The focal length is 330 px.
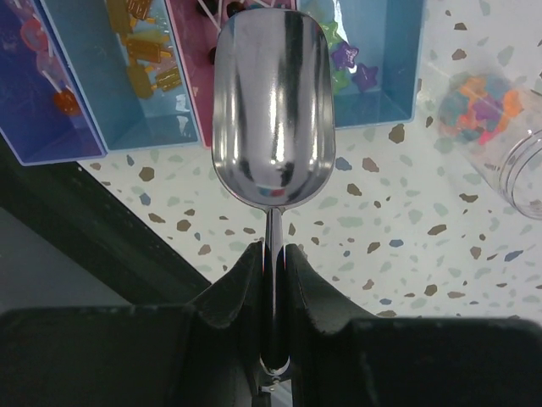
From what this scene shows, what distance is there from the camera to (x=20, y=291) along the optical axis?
44.0cm

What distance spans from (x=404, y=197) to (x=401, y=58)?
0.155 meters

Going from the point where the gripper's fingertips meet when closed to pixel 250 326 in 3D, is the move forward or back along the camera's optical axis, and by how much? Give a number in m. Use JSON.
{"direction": "back", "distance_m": 0.071}

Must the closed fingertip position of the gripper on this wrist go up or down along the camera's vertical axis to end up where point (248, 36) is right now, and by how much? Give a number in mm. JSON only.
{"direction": "up", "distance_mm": 91}

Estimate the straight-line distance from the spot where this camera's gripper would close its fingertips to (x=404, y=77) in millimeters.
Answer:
158

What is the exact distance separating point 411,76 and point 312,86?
0.355 ft

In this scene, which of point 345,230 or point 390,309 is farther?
point 390,309

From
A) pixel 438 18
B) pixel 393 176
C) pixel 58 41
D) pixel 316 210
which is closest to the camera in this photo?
pixel 58 41

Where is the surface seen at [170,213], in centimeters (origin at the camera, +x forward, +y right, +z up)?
(36.5, -11.7, -0.5)

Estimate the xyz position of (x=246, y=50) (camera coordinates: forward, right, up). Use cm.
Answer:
(14.1, -1.3, 6.7)

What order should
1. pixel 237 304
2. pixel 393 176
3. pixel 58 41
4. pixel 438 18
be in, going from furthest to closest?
pixel 393 176 → pixel 438 18 → pixel 58 41 → pixel 237 304

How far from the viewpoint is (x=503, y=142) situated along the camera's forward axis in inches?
9.08

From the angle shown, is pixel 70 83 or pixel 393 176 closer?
pixel 70 83

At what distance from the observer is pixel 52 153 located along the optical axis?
26.1cm

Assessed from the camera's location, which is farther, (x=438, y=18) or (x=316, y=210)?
(x=316, y=210)

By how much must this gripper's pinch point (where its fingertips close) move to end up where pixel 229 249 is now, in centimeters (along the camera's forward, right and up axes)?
(24.3, -5.6, -3.0)

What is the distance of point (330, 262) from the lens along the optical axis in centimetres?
39.8

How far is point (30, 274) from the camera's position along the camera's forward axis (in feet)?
1.371

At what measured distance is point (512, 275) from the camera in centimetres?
40.0

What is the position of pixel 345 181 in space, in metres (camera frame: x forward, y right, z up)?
(0.334, 0.067, 0.028)

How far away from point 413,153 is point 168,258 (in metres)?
0.296

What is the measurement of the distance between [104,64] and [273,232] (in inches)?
8.04

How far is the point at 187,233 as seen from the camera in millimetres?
380

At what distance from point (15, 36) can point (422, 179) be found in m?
0.364

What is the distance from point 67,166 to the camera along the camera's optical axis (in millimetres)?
333

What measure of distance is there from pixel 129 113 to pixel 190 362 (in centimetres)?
27.7

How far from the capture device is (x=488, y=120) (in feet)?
0.854
